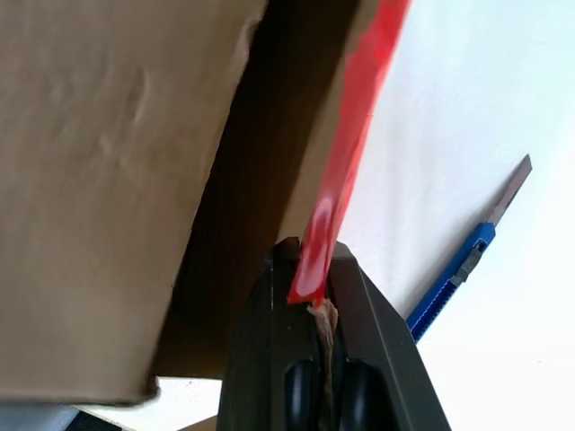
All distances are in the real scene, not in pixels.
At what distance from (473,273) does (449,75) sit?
119 millimetres

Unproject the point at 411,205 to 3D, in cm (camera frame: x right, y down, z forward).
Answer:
(7.5, -0.5, 20.4)

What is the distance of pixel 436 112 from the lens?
0.197m

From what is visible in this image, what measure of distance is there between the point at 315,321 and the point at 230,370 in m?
0.017

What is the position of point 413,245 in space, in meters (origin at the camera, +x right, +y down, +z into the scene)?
(0.078, 0.019, 0.208)

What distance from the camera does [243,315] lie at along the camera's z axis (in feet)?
0.221

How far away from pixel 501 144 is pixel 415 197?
2.49 inches

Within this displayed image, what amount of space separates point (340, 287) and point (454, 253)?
17.3 cm

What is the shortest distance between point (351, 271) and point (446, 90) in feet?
0.548

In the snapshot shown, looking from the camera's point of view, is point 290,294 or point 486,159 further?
point 486,159

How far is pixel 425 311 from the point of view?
0.205 m

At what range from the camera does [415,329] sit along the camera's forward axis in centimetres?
20.7

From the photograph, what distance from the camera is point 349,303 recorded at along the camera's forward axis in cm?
6.5

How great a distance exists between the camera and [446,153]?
203mm

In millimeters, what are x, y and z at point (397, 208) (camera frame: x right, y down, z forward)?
(66, -3, 202)

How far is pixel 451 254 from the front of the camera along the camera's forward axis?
213 mm

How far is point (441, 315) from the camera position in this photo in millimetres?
219

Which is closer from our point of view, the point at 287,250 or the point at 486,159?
the point at 287,250

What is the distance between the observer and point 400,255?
20.7 cm

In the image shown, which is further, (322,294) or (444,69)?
(444,69)

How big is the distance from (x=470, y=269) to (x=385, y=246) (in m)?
0.053
